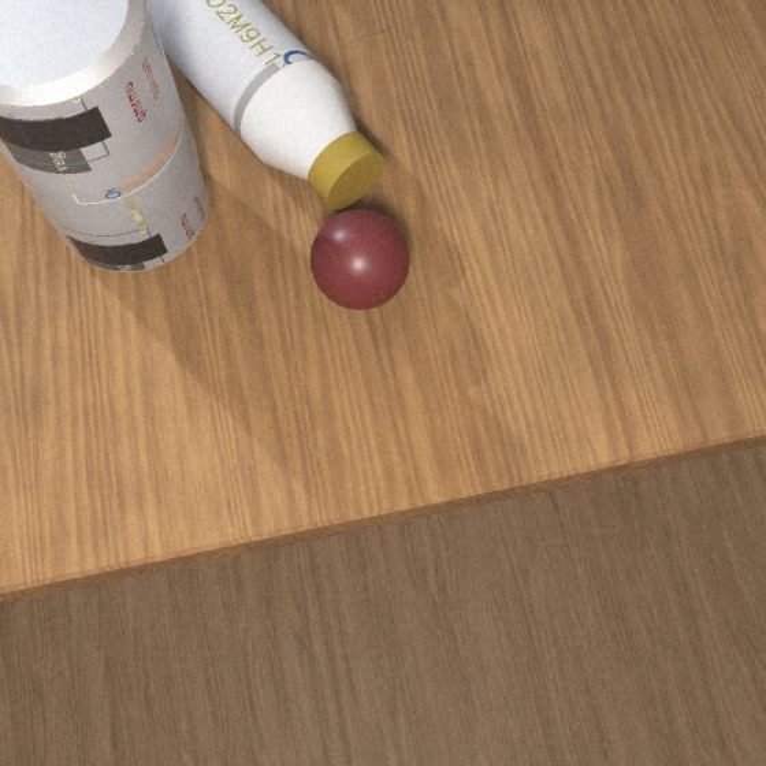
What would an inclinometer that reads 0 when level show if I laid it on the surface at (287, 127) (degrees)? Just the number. 41
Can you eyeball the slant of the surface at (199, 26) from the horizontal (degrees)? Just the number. 29
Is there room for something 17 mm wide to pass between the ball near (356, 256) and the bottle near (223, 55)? no
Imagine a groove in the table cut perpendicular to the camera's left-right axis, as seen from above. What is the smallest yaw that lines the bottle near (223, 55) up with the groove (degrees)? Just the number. 40
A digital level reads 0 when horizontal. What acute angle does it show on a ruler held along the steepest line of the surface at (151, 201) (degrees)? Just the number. 90
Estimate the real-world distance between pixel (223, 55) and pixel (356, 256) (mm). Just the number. 103
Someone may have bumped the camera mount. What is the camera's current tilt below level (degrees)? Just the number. 71
